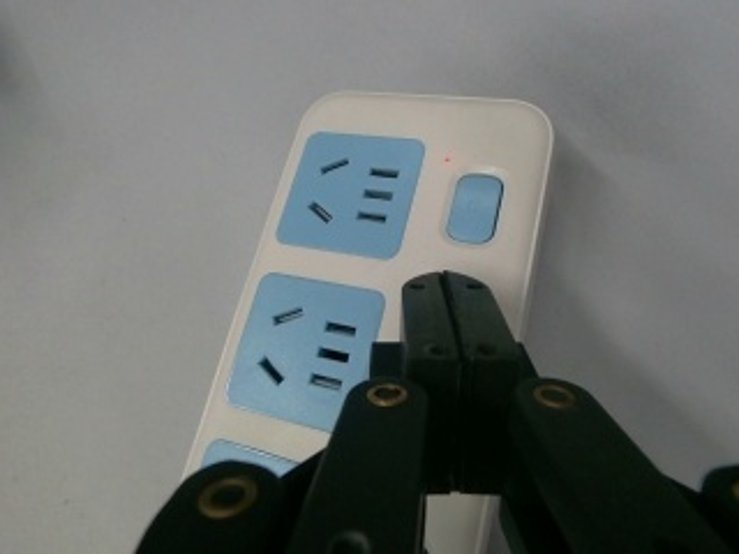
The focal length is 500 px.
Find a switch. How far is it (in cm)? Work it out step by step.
Location: (474, 208)
Edges: (451, 203), (496, 213)
Size in the image = √((496 - 451)² + (213 - 203)²) = 46 px
Real size ≈ 1.1 cm
Depth = focal length · real size / size in the image = 500 · 1.1 / 46 = 12.0 cm
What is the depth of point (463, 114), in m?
0.130
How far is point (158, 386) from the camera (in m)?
0.160
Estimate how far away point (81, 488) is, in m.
0.155
